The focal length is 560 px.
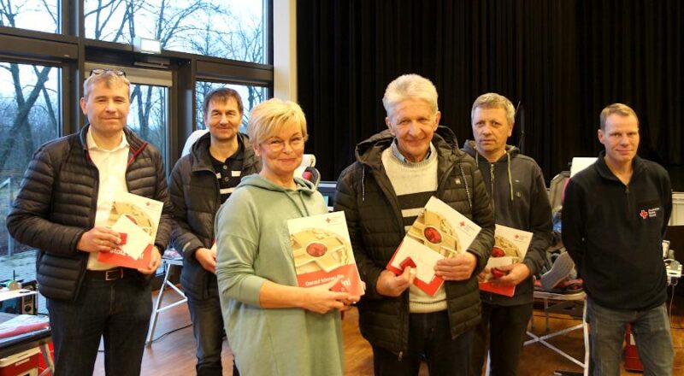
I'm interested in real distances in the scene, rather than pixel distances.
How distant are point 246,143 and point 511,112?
3.51 feet

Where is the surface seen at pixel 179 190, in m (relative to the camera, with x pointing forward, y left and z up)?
(2.21, 0.64, -0.01)

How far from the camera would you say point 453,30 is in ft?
19.5

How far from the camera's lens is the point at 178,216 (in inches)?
87.7

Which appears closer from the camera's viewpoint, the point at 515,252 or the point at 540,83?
the point at 515,252

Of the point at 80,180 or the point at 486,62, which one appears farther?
the point at 486,62

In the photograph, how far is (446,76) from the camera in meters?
6.00

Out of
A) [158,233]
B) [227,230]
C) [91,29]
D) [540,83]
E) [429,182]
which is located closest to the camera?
[227,230]

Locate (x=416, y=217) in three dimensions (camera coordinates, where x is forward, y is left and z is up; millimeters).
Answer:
(1729, -229, -90)

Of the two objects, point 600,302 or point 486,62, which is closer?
point 600,302

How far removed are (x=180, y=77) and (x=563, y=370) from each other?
4032 millimetres

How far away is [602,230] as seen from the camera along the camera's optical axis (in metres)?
2.24

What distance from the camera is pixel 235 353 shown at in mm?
1442

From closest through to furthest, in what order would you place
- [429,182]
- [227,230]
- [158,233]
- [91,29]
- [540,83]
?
[227,230] < [429,182] < [158,233] < [91,29] < [540,83]

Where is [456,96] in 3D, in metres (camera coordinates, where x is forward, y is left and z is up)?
(5.97, -1.22, 0.97)

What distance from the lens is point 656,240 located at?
224 centimetres

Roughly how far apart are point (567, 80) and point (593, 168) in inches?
142

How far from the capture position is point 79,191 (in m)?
1.85

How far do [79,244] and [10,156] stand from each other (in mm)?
2927

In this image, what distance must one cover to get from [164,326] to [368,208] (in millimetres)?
2988

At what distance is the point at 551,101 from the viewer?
18.3ft

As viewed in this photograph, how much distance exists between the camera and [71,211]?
185cm

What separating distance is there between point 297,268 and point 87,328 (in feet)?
2.91
